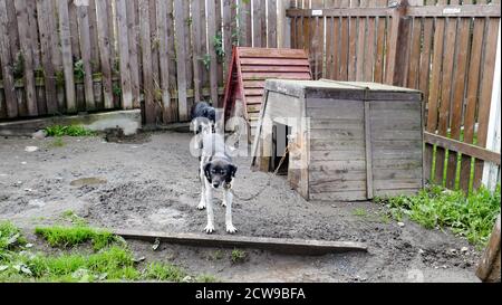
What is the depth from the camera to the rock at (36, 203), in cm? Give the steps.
Opposite edges: (28, 202), (45, 202)
Real span across the view ≈ 17.5 cm
Apparent span = 45 - 28 = 17 px
Focal length ≈ 490 px
Depth = focal length · real span / apparent span = 490 · 17.5 / 17 = 504.4 cm
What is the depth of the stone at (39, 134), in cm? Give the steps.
Opposite edges: (31, 135), (47, 133)
Real span across the view ≈ 25.1 cm
Apparent span = √((47 - 31)² + (135 - 133)²) = 16 px
Depth = focal length · real span / apparent span = 490 · 25.1 / 16 = 768.7 cm
